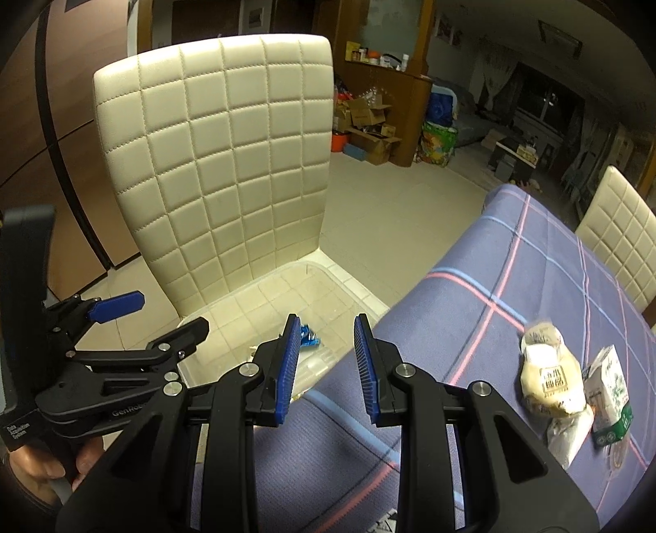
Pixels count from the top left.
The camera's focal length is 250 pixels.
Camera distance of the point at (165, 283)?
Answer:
38.3 cm
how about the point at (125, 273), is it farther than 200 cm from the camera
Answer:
No
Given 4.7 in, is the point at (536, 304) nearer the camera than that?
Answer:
No
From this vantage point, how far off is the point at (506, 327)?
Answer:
18.2 cm
